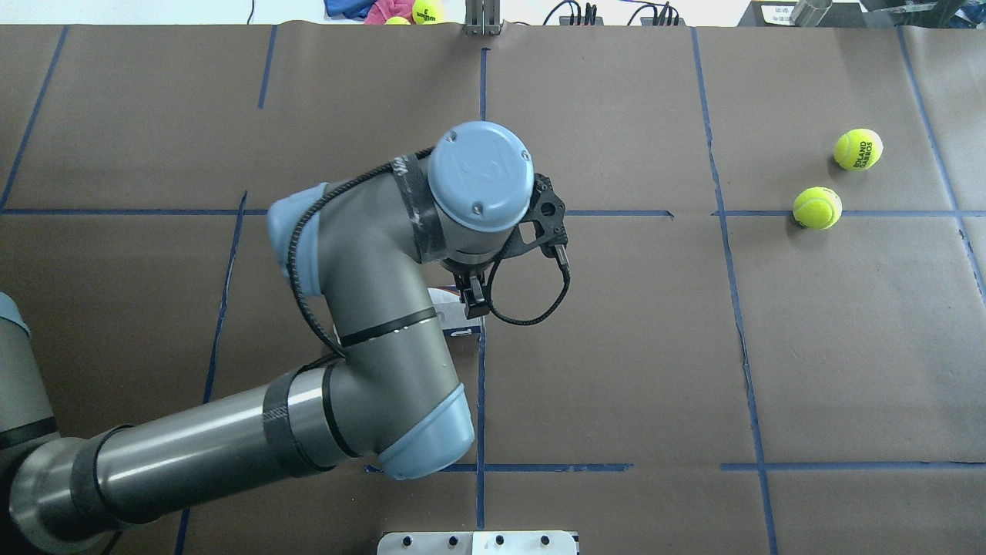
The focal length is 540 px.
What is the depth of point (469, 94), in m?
0.981
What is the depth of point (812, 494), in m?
0.748
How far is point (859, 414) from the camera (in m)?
0.789
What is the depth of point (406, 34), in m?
1.028
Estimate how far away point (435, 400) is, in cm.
38.2
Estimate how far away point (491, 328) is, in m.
0.826
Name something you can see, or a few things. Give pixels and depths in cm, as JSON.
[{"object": "spare tennis ball", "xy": [424, 11], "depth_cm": 112.4}, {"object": "blue cloth", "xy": [357, 9], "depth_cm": 117.1}, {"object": "aluminium frame post", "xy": [481, 17], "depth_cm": 99.0}, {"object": "pink cloth", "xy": [382, 10], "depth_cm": 116.0}]
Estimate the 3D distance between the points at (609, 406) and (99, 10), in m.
1.352
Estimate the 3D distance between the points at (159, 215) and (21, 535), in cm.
60.0
